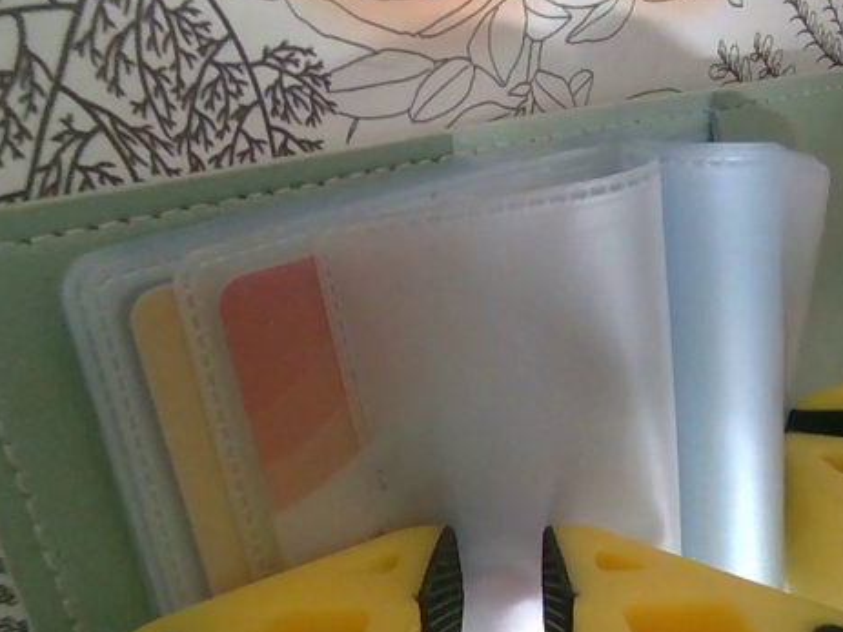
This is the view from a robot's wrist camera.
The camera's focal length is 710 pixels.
wrist-cam fingertip alignment to the card holder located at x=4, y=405 (millimetres): 49 to the left, 31 up
jaws-to-credit cards translation (millimetres): 23 to the left, 29 up, 4 back
